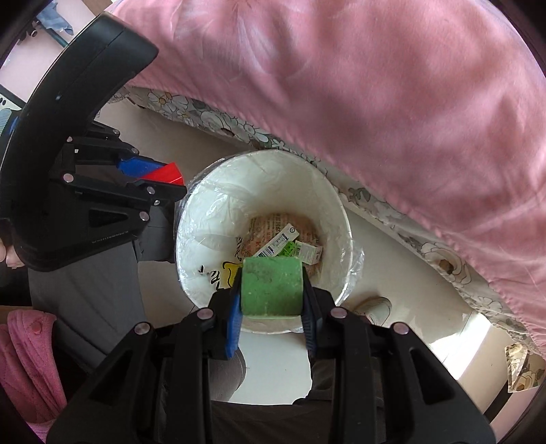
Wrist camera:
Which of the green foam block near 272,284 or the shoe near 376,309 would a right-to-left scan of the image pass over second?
The green foam block
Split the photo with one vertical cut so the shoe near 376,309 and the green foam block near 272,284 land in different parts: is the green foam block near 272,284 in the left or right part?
Left
